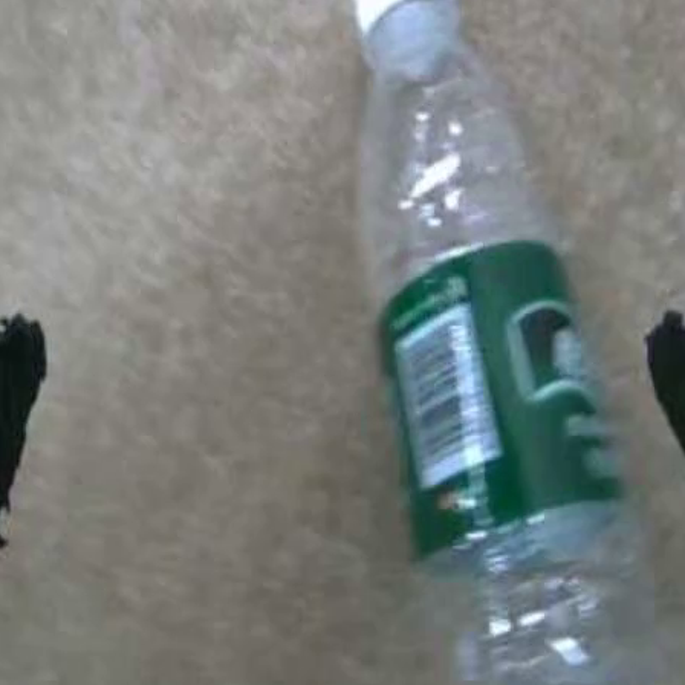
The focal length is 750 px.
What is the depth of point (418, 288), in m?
0.22
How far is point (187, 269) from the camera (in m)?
0.27
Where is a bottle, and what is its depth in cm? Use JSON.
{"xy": [519, 523], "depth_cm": 19.5}
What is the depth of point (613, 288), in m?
0.26
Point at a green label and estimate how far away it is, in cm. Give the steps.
Position in the image: (503, 436)
Edges: (397, 417), (585, 366)
Span in pixels = sqrt((585 - 397)^2 + (417 - 366)^2) = 195 px
Physical span: about 5.3 cm
Distance from the camera = focal length * physical span / span in pixels = 750 * 5.3 / 195 = 20.4 cm
